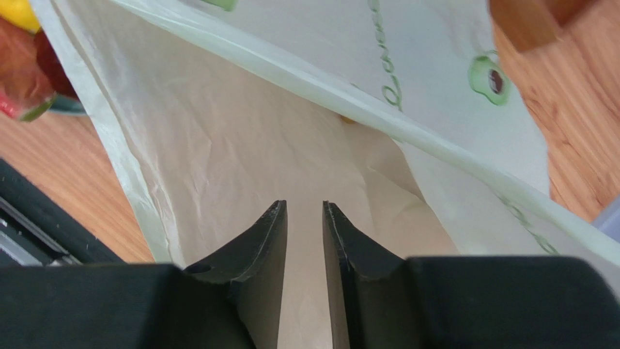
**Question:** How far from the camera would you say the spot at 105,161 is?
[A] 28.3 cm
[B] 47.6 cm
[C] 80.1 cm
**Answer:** A

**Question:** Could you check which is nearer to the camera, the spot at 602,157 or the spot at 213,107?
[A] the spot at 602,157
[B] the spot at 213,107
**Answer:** B

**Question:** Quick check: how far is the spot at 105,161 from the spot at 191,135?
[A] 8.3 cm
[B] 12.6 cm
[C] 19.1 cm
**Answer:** A

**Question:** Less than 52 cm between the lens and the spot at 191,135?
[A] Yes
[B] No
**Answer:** A

